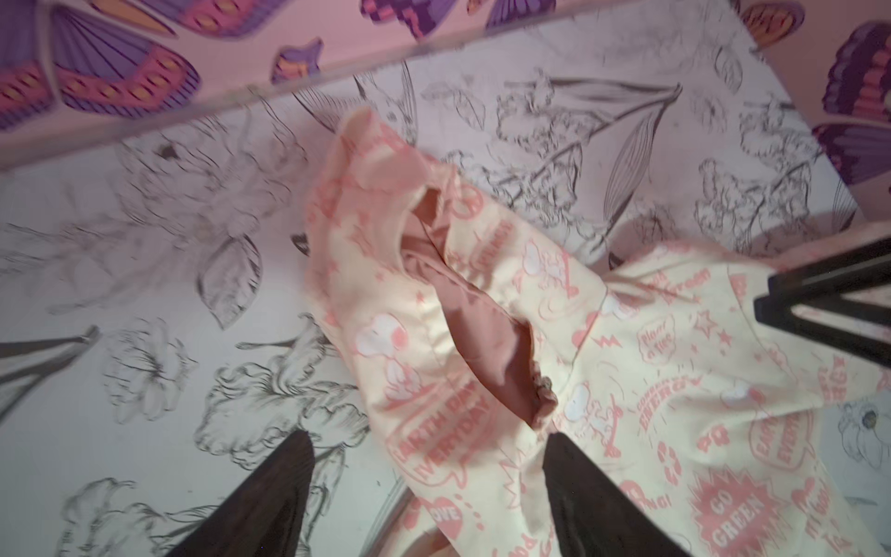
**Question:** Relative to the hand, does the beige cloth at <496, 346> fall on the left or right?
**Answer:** Looks like right.

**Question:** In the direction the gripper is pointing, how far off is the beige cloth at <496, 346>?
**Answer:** It's 11.3 centimetres.

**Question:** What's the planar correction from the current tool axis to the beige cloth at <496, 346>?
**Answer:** Move 4.6 centimetres right and 5.6 centimetres down.

